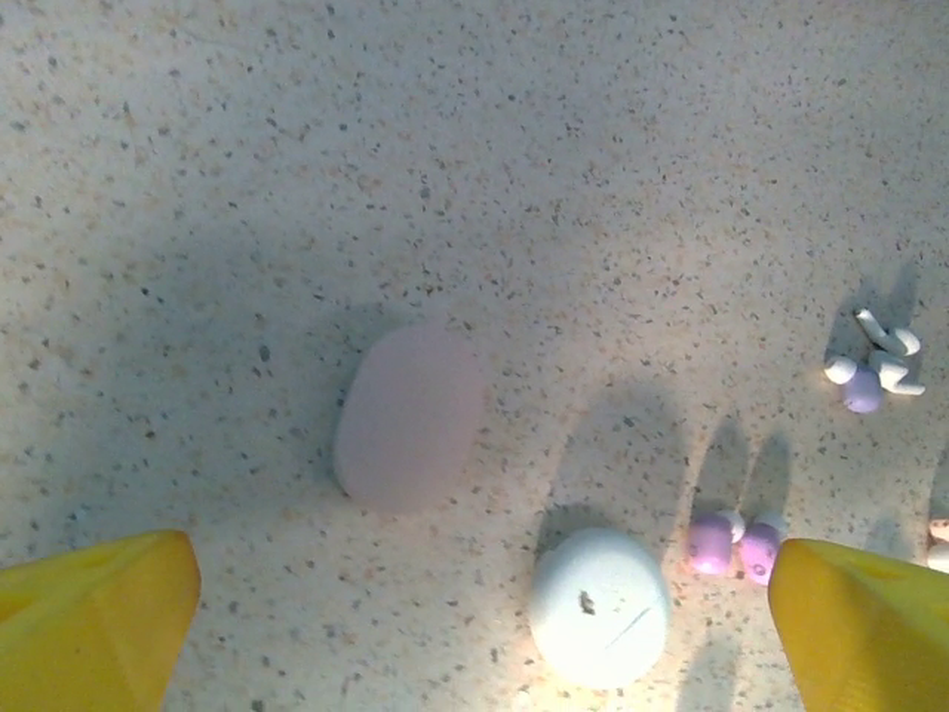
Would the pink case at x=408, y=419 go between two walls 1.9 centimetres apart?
No.

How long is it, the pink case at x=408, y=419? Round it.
About 7 centimetres.

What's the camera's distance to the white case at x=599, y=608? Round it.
About 18 centimetres.

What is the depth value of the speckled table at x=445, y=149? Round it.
About 23 centimetres.

